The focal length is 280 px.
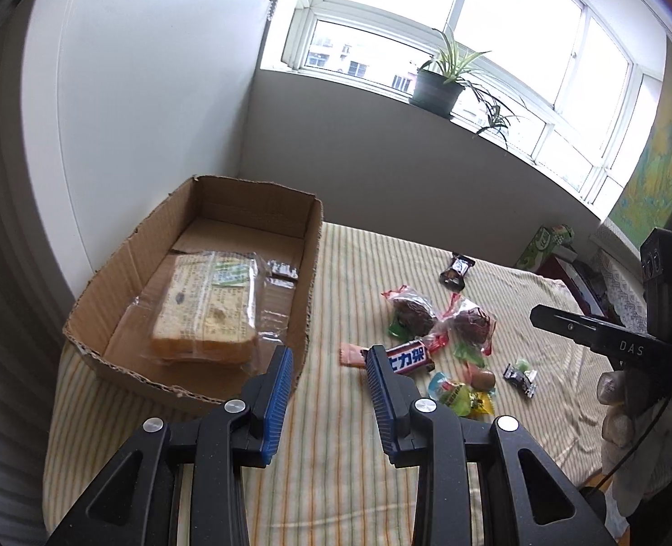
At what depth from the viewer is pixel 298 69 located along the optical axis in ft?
3.672

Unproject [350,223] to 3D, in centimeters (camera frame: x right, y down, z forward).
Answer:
(4.5, -15.8, 88.5)

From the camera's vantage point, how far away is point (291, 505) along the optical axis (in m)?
0.138

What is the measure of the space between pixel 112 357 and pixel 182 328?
0.267 feet

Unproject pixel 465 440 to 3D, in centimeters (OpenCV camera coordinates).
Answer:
(3.7, 4.7, 6.2)

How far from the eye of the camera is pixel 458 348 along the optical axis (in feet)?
0.956

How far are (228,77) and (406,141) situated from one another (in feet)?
1.643

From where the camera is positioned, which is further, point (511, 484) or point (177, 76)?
point (177, 76)

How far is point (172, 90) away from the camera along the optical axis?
0.816ft

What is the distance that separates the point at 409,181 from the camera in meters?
0.791

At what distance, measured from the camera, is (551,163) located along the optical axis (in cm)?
142.3

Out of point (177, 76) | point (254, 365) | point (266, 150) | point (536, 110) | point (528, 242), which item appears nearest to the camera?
point (254, 365)

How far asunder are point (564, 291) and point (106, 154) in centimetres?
82.2

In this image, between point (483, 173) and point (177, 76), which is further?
point (483, 173)

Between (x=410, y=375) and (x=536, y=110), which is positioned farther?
(x=536, y=110)

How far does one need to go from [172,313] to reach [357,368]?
16.4 cm

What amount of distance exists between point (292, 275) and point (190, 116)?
0.298 metres

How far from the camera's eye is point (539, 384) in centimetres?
27.4

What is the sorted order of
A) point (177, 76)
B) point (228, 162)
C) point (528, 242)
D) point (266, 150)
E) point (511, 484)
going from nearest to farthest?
1. point (511, 484)
2. point (177, 76)
3. point (228, 162)
4. point (266, 150)
5. point (528, 242)

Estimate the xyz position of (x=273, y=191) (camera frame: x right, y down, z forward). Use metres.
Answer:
(-0.076, -0.100, 0.323)

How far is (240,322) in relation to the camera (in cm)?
19.7

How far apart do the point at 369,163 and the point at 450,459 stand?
79.1 centimetres

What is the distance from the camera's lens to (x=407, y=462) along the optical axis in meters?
0.063
